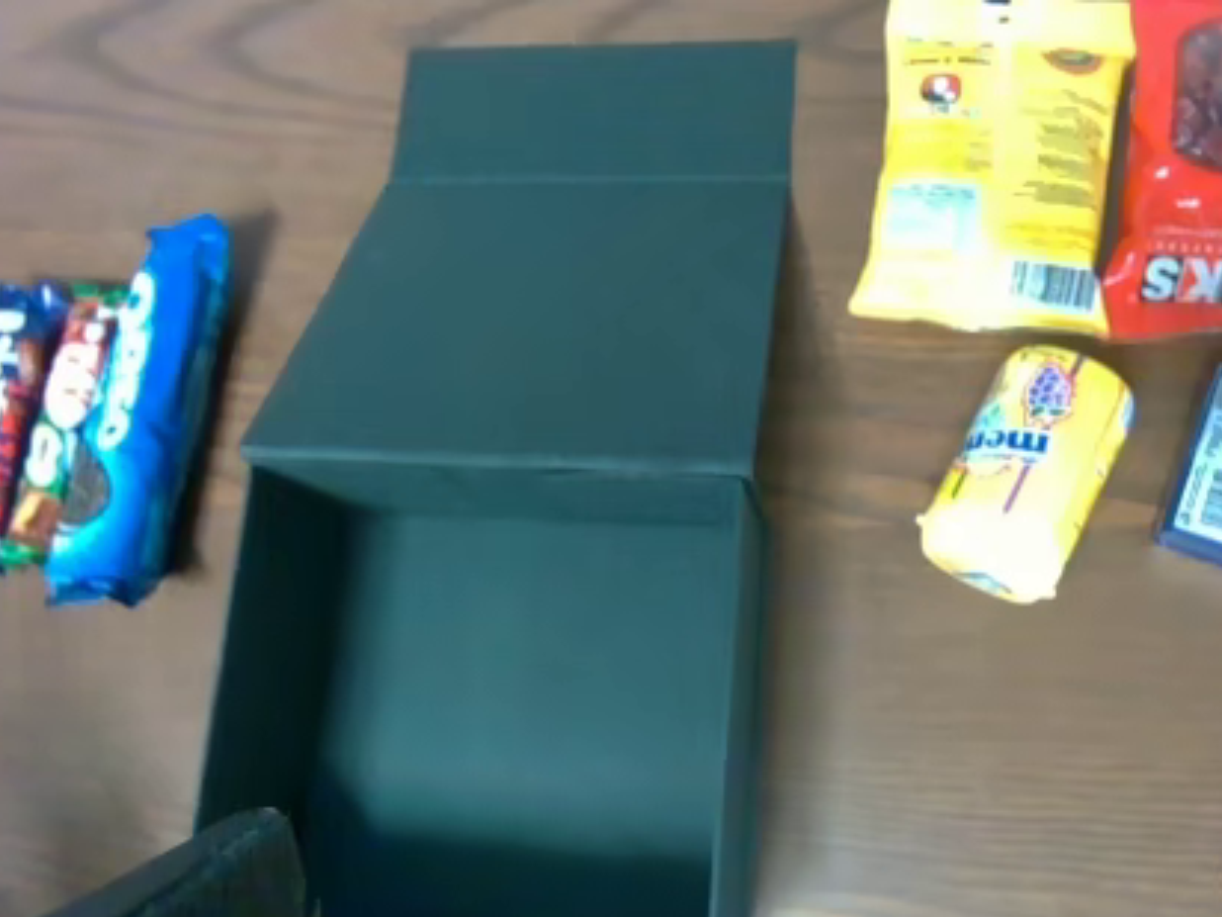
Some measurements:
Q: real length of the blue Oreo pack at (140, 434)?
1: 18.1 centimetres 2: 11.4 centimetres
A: 1: 18.1 centimetres
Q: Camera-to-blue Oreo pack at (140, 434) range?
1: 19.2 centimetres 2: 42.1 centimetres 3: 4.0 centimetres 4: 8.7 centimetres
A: 2: 42.1 centimetres
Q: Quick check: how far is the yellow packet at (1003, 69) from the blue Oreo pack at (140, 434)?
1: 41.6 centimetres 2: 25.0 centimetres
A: 1: 41.6 centimetres
